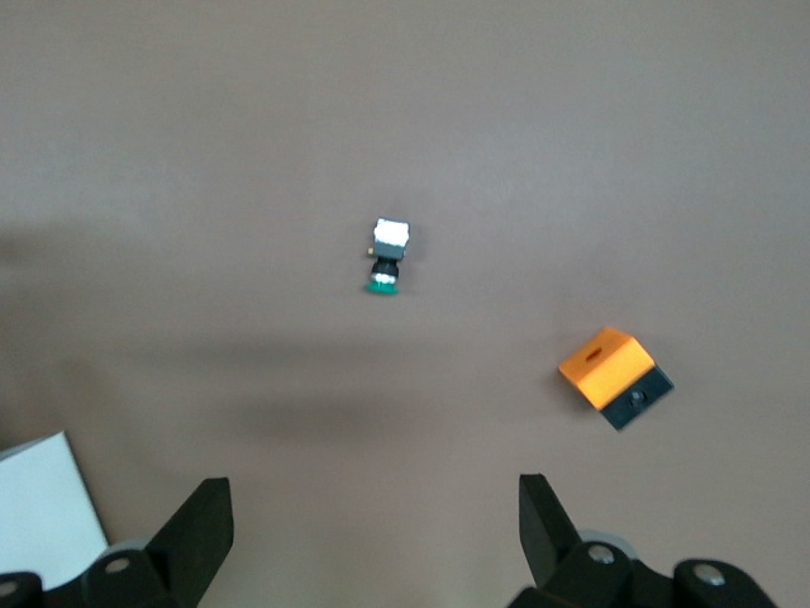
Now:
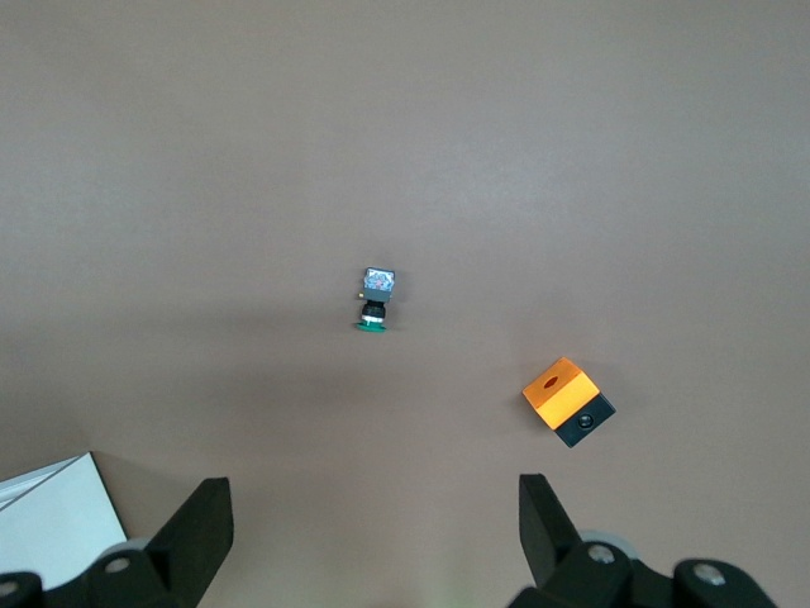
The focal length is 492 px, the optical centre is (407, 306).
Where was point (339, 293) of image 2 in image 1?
[346, 250]
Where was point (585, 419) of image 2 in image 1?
[637, 396]
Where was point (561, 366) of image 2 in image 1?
[605, 336]
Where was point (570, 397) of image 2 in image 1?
[618, 370]
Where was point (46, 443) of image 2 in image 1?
[15, 422]
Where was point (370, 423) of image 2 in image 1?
[380, 404]
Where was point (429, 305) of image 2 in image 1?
[450, 265]
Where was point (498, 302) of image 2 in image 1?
[530, 261]
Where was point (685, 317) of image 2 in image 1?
[753, 280]
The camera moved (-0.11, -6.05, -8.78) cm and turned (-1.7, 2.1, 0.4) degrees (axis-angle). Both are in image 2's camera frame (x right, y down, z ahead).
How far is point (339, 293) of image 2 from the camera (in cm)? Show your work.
Same point in image 1: (346, 250)
Lens distortion: small
Corrected for the turn = (346, 250) rotated by (1.7, -2.1, -0.4) degrees = (327, 235)
Parallax in y = 235 − 293 = -58 px
Pixels from centre = 235 − 306 = -71 px
Depth = (focal length × move down − pixels from centre × move ahead) ÷ parallax = (492 × (-6.05) − (-71) × (-8.78)) ÷ (-58) = (-2976.6 − 623.38) ÷ (-58) = -3599.98 ÷ (-58) = 62.1 cm
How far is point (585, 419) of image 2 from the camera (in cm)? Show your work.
Same point in image 1: (637, 396)
Lens distortion: small
Corrected for the turn = (637, 396) rotated by (1.7, -2.1, -0.4) degrees = (615, 378)
Parallax in y = 378 − 419 = -41 px
Pixels from centre = 378 − 306 = 72 px
Depth = (focal length × move down − pixels from centre × move ahead) ÷ parallax = (492 × (-6.05) − 72 × (-8.78)) ÷ (-41) = (-2976.6 − (-632.16)) ÷ (-41) = -2344.44 ÷ (-41) = 57.2 cm
